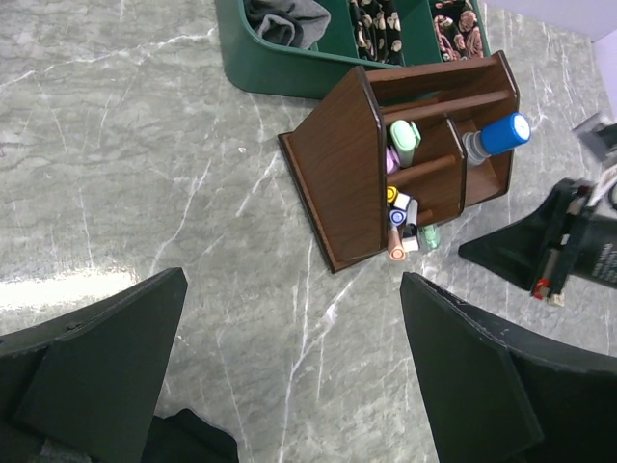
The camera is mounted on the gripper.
Please compute the straight-line distance between the point at (x=254, y=133) and the blue-capped cylinder at (x=501, y=133). Roughly 22.6 centimetres
From the camera's point of view, which is nearer: the point at (x=254, y=133) or the point at (x=454, y=282)? The point at (x=254, y=133)
Camera-to-blue-capped cylinder at (x=501, y=133) range? Roughly 32.2 centimetres
What is the distance between the camera and the point at (x=454, y=281)? Roughly 45.4 centimetres
What's the distance between the point at (x=316, y=223) and the point at (x=435, y=433)? Roughly 26.4 centimetres
does the point at (x=435, y=433) sit closer to the lens than the point at (x=203, y=219) does
(Y/N) Y
what depth is the point at (x=316, y=223) at Roughly 36.3 centimetres
How far apart, point to point, are the point at (x=203, y=219) and the point at (x=454, y=282)? Roughly 30.3 centimetres
